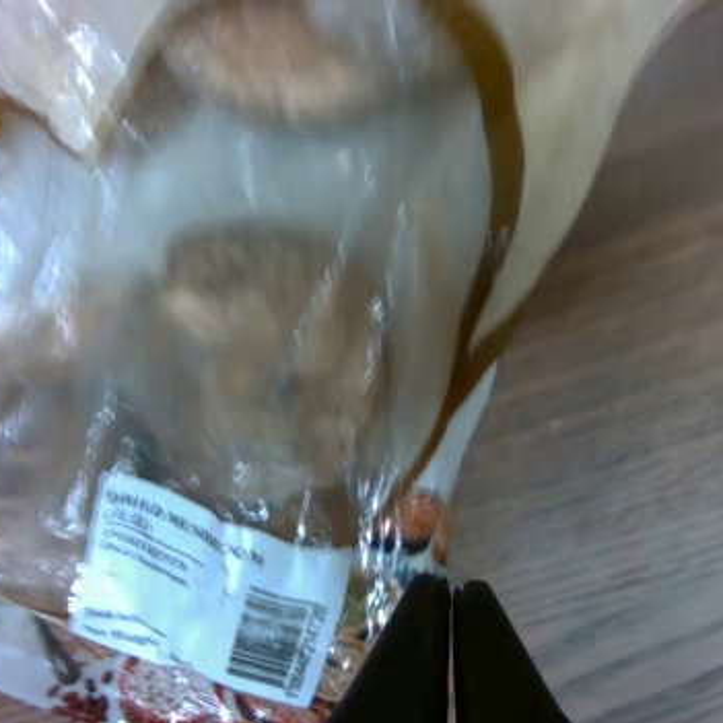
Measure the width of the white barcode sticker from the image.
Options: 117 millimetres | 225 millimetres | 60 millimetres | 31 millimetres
31 millimetres
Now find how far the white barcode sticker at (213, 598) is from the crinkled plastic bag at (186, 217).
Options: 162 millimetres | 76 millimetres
76 millimetres
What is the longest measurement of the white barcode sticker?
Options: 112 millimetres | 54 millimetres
54 millimetres
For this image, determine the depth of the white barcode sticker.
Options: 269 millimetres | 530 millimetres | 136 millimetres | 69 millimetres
136 millimetres
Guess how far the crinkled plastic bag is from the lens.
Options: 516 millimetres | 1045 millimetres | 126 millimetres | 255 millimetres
126 millimetres
